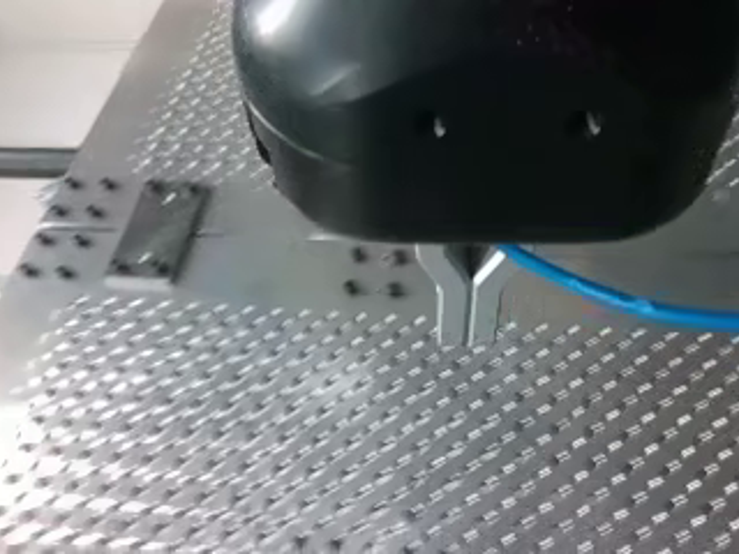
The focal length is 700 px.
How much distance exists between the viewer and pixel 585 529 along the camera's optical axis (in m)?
0.366

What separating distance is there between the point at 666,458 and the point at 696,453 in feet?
0.056

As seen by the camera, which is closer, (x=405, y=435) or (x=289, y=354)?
(x=405, y=435)

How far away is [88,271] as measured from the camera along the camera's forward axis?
1.731 ft

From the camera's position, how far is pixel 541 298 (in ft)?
1.516

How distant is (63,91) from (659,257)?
1.580m

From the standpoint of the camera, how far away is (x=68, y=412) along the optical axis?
1.494 ft

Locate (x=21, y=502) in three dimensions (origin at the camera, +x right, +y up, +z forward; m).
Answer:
(-0.202, -0.132, 0.421)

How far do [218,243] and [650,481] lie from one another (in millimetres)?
337

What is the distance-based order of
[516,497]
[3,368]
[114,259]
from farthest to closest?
[114,259]
[3,368]
[516,497]

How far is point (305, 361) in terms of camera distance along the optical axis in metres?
0.456

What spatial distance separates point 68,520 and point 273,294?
7.28 inches

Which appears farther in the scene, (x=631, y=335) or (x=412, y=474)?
(x=631, y=335)

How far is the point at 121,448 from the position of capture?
0.434m

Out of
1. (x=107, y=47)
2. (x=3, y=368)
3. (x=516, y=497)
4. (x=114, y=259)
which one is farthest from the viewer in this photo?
(x=107, y=47)

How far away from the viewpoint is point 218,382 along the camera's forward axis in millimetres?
455

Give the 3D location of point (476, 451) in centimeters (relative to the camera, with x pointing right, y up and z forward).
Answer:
(6.2, -10.1, 40.2)

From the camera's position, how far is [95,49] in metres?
1.793

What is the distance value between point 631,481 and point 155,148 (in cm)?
45.1

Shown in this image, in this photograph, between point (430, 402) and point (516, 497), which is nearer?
point (516, 497)

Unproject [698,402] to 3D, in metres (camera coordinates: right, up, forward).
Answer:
(0.194, -0.074, 0.403)

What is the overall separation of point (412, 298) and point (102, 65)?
152.9cm

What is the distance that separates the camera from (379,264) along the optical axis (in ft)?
1.633
